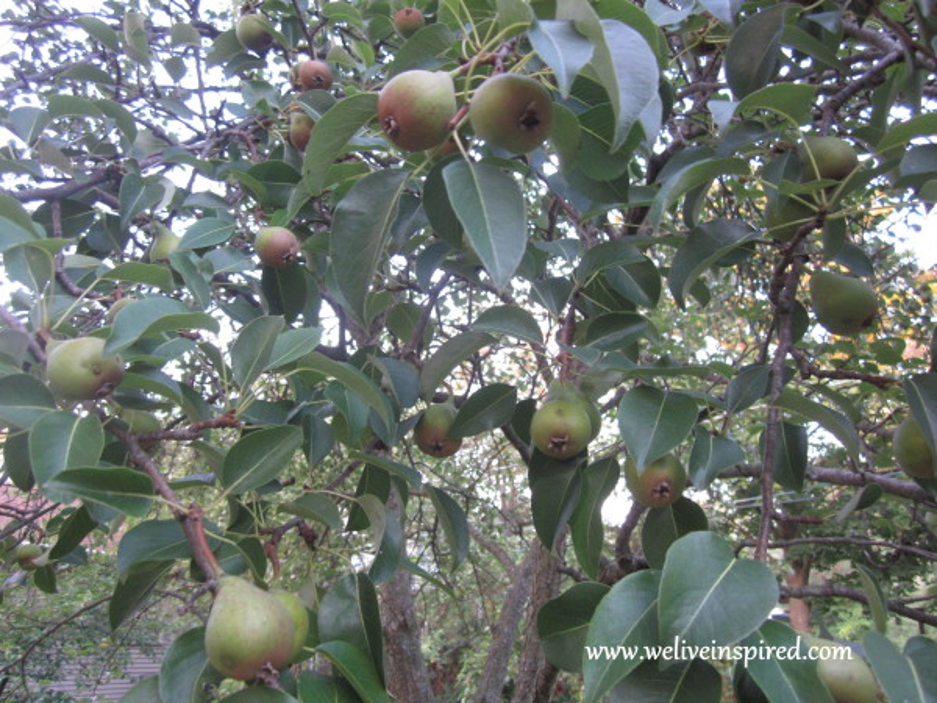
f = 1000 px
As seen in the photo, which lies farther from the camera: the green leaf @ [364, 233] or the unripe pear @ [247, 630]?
The green leaf is further.
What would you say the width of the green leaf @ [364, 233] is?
About 1.7 inches across.
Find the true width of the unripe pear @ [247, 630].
About 2.4 inches, judging by the image.
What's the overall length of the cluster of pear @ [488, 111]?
Best guess, 4.5 inches.
